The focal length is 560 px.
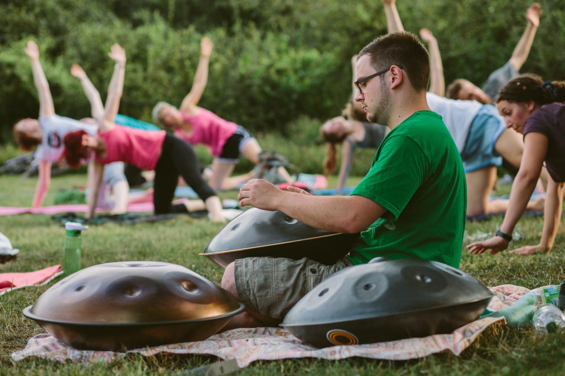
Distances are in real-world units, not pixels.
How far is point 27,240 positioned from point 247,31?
21.6m

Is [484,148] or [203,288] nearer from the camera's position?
[203,288]

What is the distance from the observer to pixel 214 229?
659 centimetres

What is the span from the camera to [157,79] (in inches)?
852

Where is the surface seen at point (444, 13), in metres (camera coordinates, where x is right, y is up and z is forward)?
(5.96, 6.43, 20.48)

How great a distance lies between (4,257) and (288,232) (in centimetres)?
332

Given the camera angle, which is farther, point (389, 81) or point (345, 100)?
point (345, 100)

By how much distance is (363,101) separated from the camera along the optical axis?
268 centimetres

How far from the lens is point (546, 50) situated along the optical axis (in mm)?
15422

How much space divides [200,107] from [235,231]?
1931cm

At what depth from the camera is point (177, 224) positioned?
7.38 m

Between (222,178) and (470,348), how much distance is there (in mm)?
8444

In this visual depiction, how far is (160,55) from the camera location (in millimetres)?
22062

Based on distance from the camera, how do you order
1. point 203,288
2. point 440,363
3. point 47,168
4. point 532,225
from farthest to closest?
1. point 47,168
2. point 532,225
3. point 203,288
4. point 440,363

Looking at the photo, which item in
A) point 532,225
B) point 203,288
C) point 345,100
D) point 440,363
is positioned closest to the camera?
point 440,363

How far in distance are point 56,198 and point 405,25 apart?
14.3 meters

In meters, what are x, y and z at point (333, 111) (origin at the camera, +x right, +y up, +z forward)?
(1.90, 2.86, 20.81)

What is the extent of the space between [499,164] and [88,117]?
1920 centimetres

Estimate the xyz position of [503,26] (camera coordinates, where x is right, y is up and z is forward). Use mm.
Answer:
(7370, 5397, 18578)

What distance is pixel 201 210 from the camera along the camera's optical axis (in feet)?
27.9

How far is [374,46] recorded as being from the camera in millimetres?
2604

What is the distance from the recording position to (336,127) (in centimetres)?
916

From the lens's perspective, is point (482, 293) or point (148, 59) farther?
point (148, 59)
